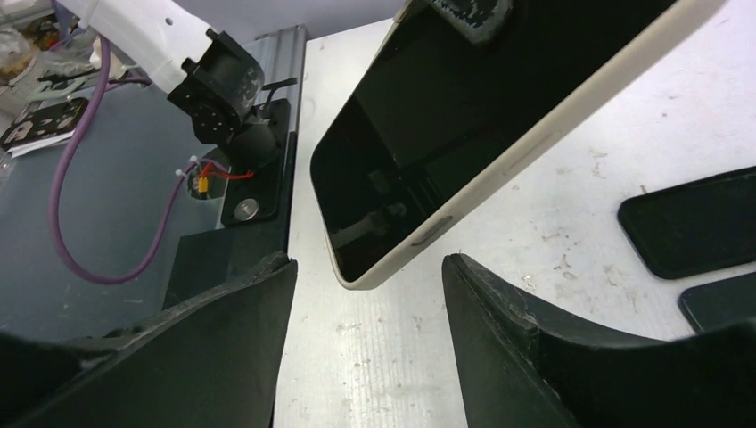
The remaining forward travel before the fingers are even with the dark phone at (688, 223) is 11.4 cm.
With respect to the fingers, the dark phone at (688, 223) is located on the right.
